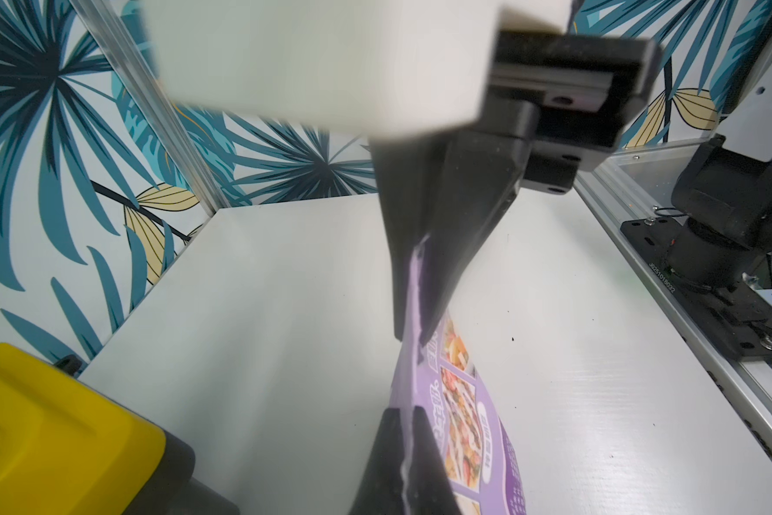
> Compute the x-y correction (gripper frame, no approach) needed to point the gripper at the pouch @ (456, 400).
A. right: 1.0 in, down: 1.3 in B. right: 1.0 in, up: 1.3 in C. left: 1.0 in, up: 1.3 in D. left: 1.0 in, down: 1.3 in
A.
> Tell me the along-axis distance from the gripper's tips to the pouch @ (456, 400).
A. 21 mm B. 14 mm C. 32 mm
C.
